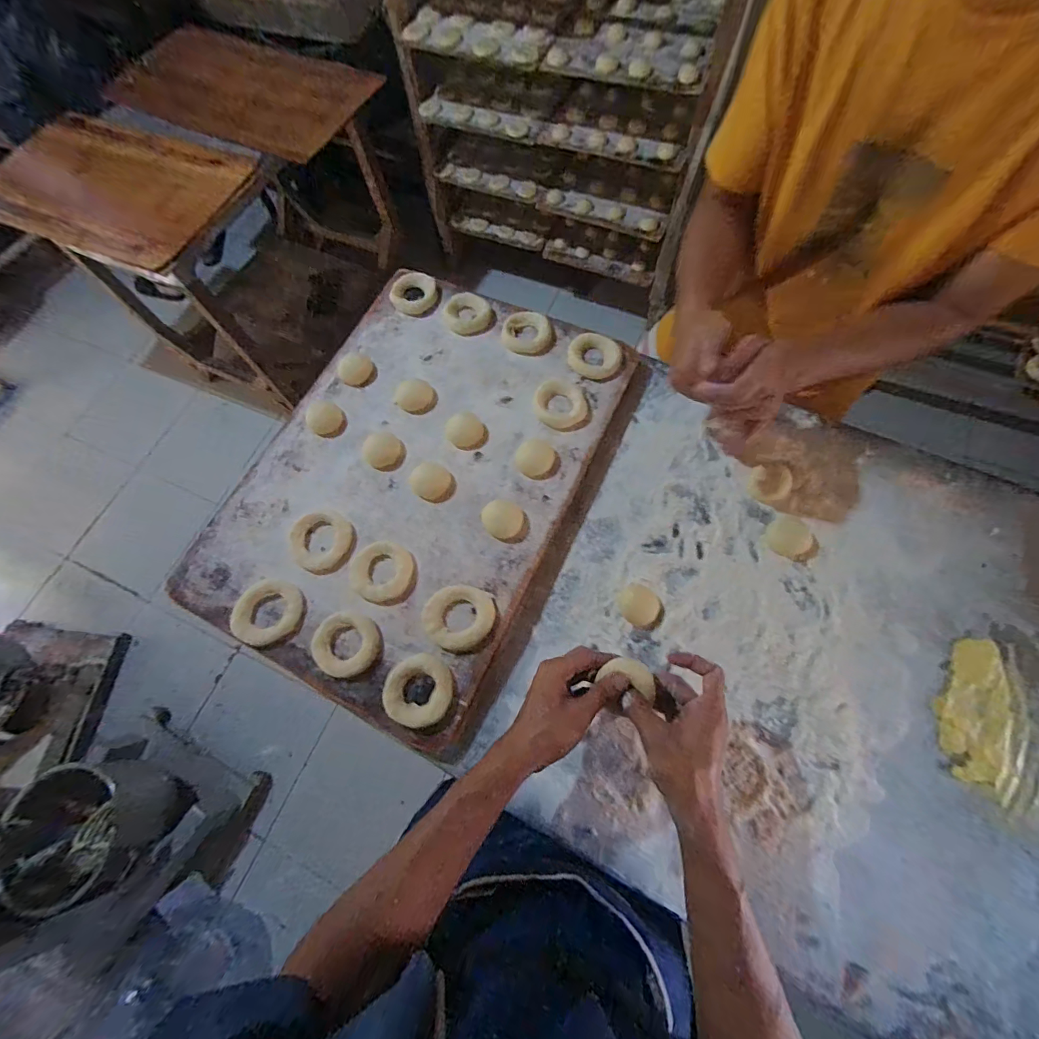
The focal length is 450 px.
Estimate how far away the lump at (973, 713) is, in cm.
47.8
